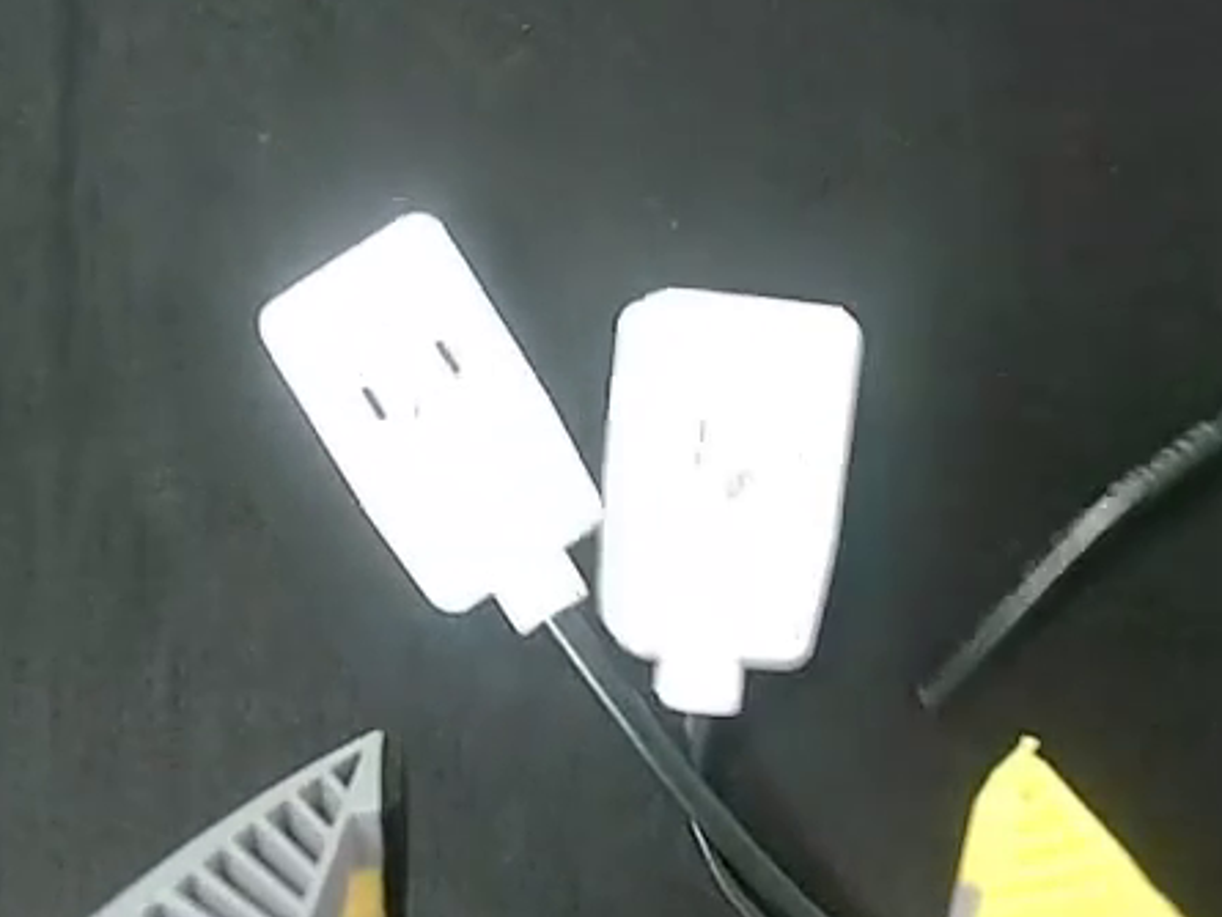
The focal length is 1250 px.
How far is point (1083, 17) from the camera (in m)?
0.18
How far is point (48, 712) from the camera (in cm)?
18.8
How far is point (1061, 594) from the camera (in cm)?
18.4
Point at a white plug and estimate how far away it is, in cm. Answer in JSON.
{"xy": [731, 396], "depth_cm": 16.2}
